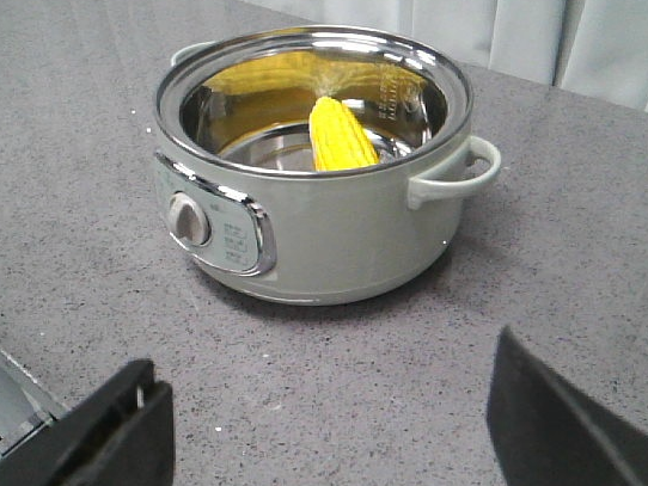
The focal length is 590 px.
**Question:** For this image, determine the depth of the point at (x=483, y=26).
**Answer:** 73.9 cm

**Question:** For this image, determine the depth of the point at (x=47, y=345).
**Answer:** 43.1 cm

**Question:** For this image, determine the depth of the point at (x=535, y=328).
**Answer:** 44.0 cm

